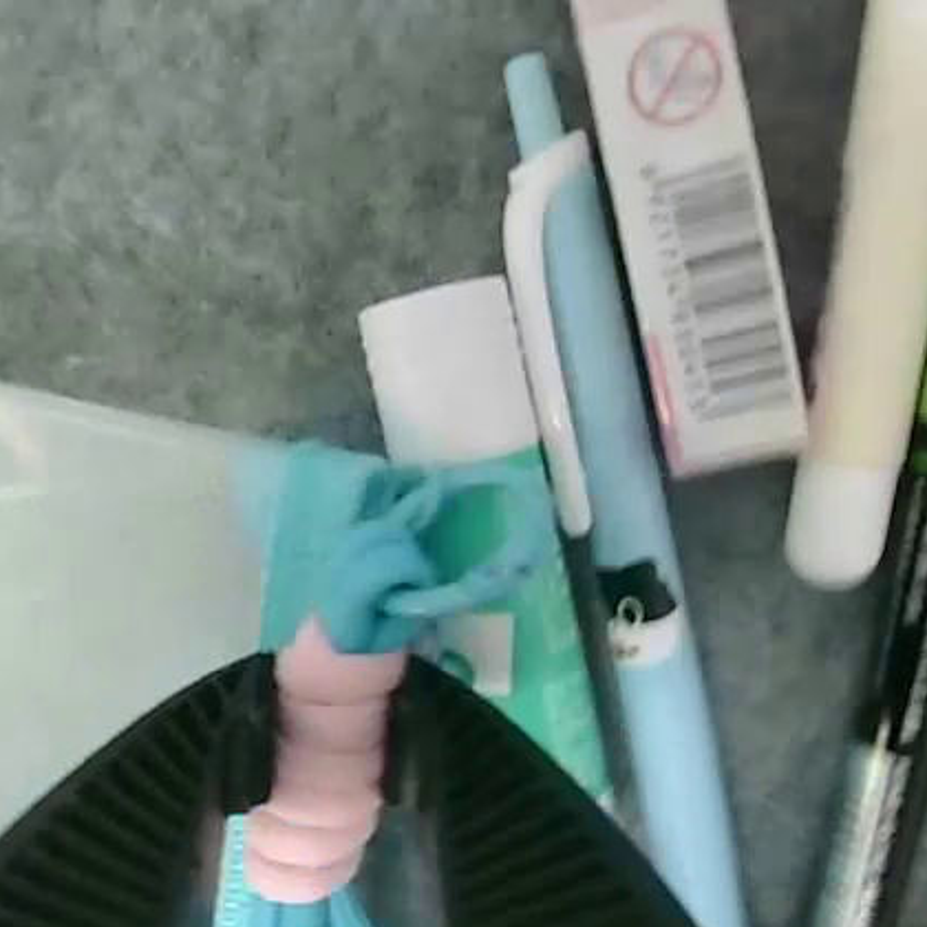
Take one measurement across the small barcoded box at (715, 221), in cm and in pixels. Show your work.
Actual size ≈ 1.8 cm
Endpoints: (622, 241), (769, 211)
Size in the image = √((769 − 622)² + (241 − 211)²) = 150 px
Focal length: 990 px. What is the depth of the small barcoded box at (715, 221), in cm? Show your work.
Distance = focal length × actual size / size in the image = 990 × 1.8 / 150 = 11.9 cm
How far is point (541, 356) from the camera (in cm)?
13.7
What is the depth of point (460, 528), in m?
0.14
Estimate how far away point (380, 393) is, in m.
0.14
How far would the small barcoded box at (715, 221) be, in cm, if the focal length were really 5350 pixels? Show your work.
Distance = focal length × actual size / size in the image = 5350 × 1.8 / 150 = 64.2 cm
